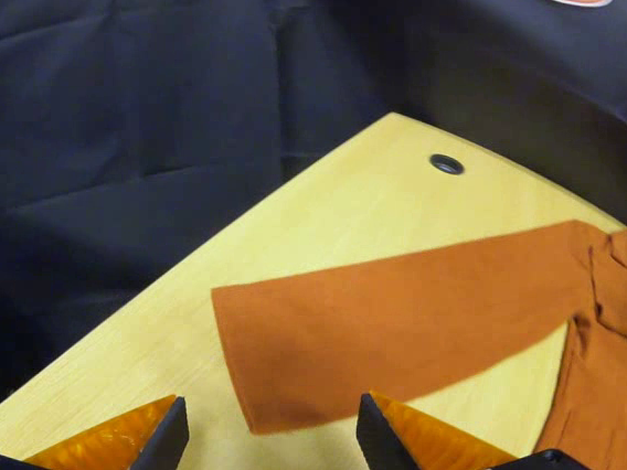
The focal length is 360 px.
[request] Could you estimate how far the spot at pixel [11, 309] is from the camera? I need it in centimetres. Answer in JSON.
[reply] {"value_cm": 68.2}
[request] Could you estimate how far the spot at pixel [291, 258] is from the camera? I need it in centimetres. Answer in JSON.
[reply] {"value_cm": 28.8}
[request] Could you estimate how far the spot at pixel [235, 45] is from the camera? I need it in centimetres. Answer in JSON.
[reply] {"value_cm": 48.7}
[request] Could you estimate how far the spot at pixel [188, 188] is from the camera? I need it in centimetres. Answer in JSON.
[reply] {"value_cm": 65.0}
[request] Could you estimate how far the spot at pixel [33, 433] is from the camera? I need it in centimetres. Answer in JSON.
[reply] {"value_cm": 13.3}
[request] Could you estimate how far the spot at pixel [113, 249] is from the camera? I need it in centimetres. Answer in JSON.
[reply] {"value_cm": 69.0}
